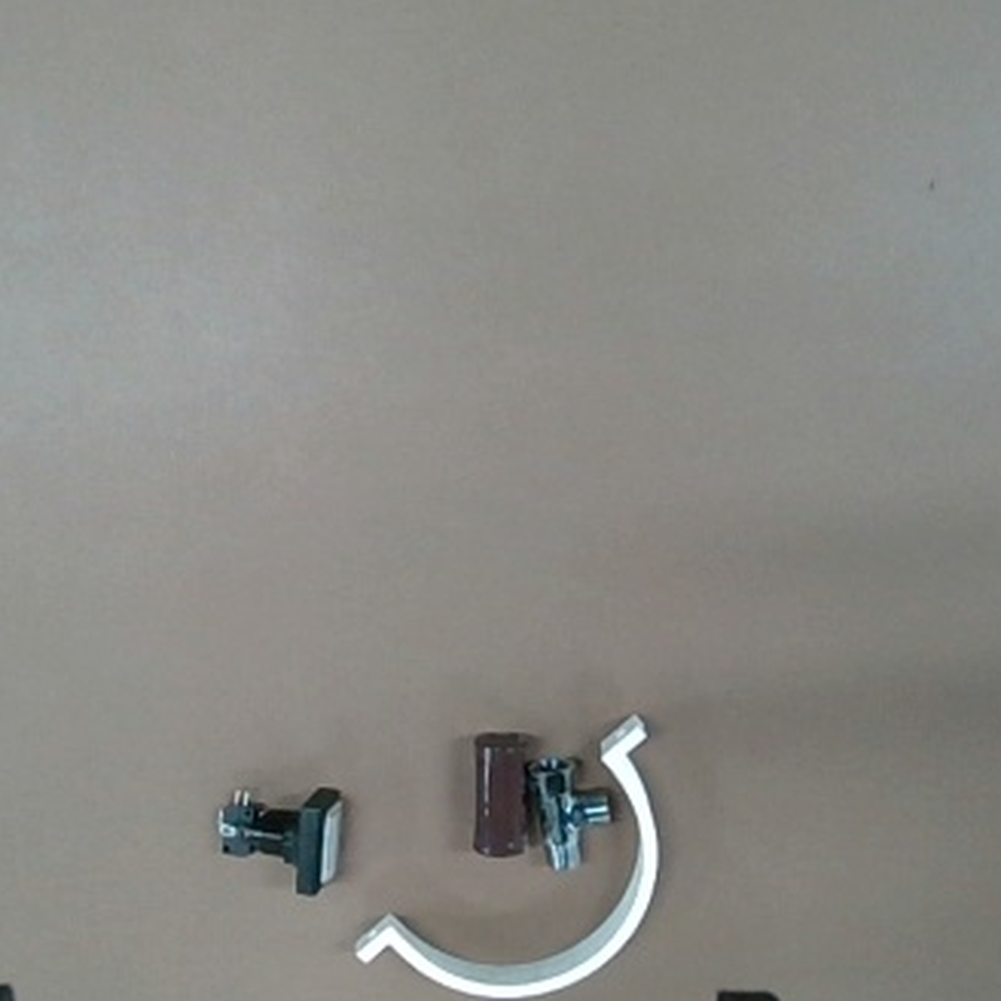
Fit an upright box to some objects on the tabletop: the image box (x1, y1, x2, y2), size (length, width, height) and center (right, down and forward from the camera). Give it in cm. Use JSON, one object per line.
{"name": "white curved plastic strip", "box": [354, 714, 659, 1001], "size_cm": [19.3, 9.5, 2.3], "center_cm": [2.4, 21.2, 62.5]}

